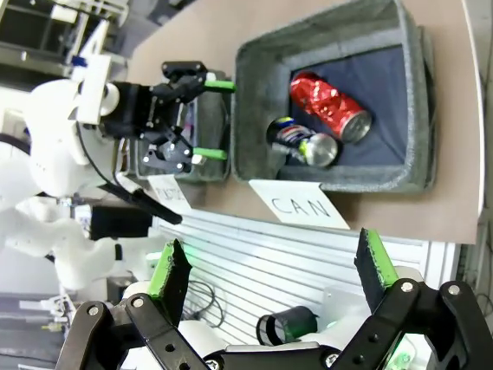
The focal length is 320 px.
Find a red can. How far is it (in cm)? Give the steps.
Position in the image: (312, 94)
Opposite edges: (320, 118), (340, 92)
Apparent size = sqrt((340 - 320)^2 + (118 - 92)^2) = 33 px
Physical size: about 4.4 cm
Distance = focal length * physical size / apparent size = 320 * 4.4 / 33 = 42.7 cm
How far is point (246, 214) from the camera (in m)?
0.58
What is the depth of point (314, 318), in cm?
59.3
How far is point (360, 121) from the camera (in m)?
0.40
